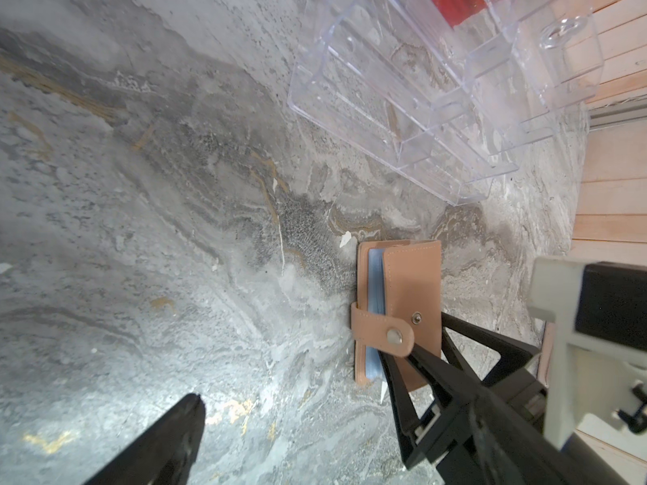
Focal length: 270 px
[request] Give an estimate of the distance between the spot at pixel 411,281 and the spot at pixel 324,47. In millimeters, please.
[reply] roughly 157 mm
[request] Give an estimate of the distance between the spot at pixel 175,86 and the spot at pixel 294,335. In millimeters, please.
[reply] roughly 139 mm
[request] Give an estimate of the distance between the spot at pixel 482,218 and the spot at pixel 572,197. In millimeters, please.
[reply] roughly 391 mm
[request] How much distance separates the camera from the spot at pixel 572,197 (millimeters)?
[reply] roughly 530 mm
